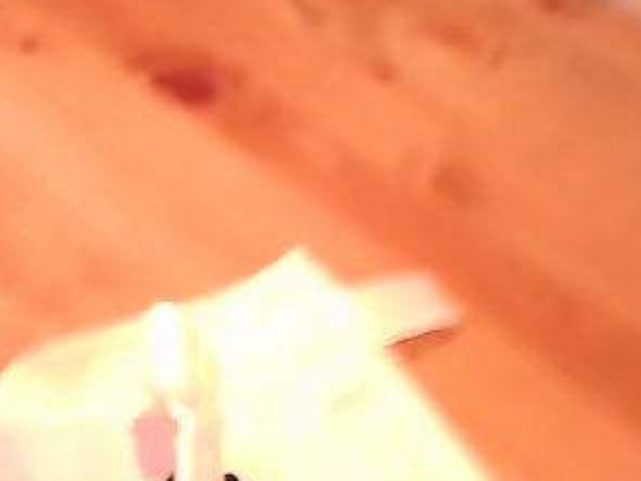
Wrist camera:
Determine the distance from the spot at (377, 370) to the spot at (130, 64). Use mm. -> 227
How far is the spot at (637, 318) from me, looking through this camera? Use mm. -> 432
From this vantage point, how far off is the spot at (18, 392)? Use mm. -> 379
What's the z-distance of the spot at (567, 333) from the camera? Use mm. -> 423
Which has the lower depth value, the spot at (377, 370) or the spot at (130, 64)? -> spot at (377, 370)
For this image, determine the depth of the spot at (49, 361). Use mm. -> 391
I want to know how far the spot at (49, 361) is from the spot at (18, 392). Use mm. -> 19
